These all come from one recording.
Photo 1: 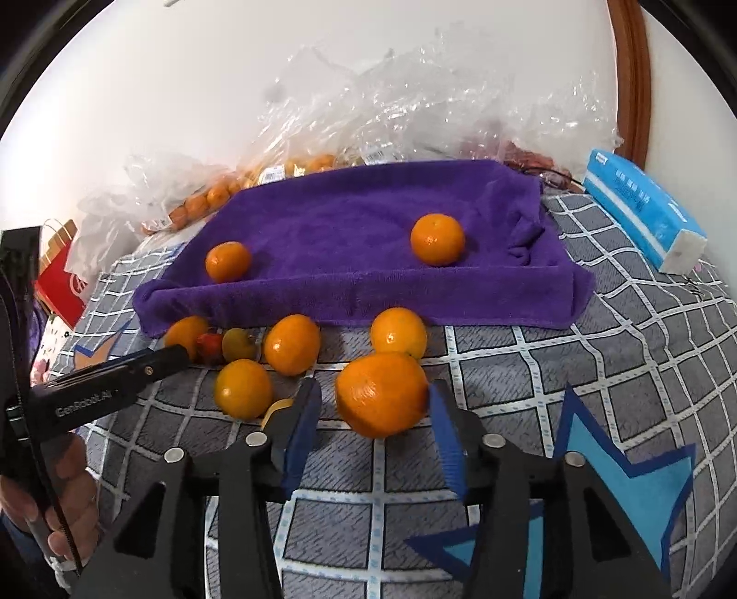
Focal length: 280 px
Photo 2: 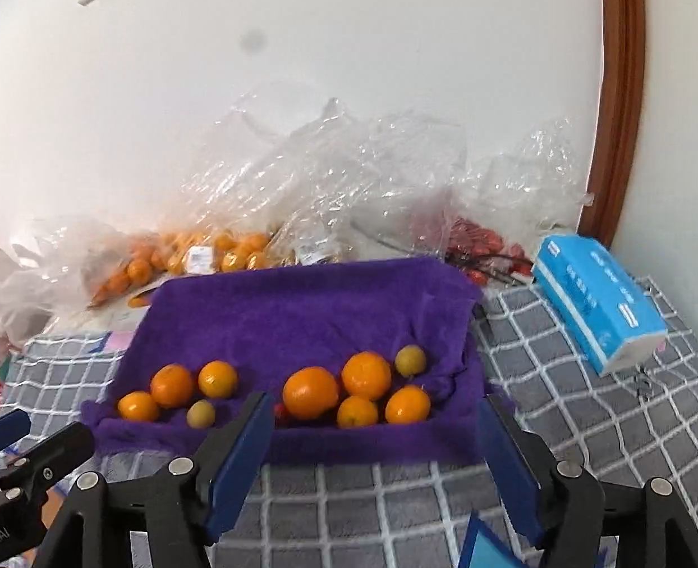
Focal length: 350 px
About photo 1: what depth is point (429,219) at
approx. 197 millimetres
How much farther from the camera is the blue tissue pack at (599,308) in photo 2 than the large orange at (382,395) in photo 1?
154 millimetres
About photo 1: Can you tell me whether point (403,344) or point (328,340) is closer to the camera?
point (403,344)
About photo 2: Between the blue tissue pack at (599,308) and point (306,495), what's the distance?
approx. 296 millimetres
